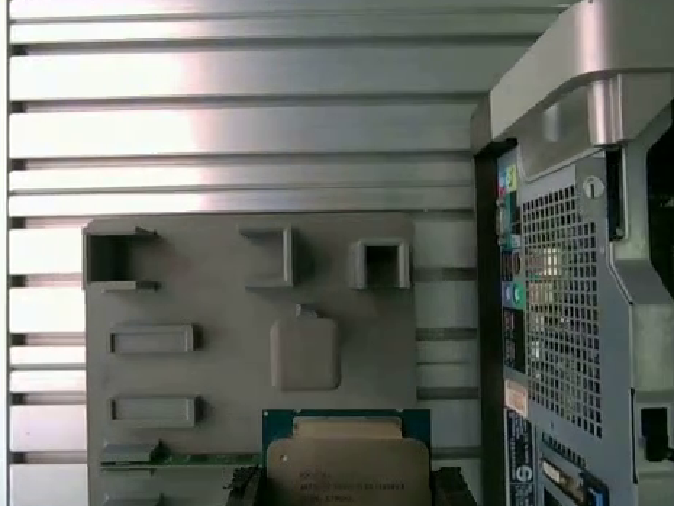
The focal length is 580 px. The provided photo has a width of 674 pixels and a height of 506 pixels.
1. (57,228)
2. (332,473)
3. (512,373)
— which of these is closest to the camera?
(332,473)

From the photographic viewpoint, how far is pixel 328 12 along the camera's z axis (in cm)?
39.5

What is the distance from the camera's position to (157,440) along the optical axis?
370 millimetres

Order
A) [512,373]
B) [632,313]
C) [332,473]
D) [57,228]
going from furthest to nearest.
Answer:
[57,228] > [512,373] > [632,313] > [332,473]

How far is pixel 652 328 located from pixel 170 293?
0.912 feet

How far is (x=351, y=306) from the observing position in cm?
38.1

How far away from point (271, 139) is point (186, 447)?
0.21m

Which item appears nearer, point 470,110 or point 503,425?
point 503,425

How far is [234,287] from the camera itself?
37.8 centimetres

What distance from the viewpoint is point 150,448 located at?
1.177 feet

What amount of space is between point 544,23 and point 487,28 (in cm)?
3.9

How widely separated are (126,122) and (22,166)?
79 millimetres

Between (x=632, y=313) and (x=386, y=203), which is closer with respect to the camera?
(x=632, y=313)

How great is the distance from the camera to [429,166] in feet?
1.29

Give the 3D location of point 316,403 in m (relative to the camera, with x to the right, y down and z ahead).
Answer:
(-0.014, 0.099, 0.376)

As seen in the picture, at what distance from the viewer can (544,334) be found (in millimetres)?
305

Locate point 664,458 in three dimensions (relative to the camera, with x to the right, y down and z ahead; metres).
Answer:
(0.123, 0.077, 0.218)

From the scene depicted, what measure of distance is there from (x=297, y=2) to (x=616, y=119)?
24.6cm

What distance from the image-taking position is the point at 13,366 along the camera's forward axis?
379 mm

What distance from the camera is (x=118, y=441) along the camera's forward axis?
0.37 meters

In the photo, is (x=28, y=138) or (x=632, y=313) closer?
(x=632, y=313)

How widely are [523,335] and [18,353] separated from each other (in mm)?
327

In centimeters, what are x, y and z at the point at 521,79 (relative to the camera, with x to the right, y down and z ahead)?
(9.1, -8.6, 29.0)
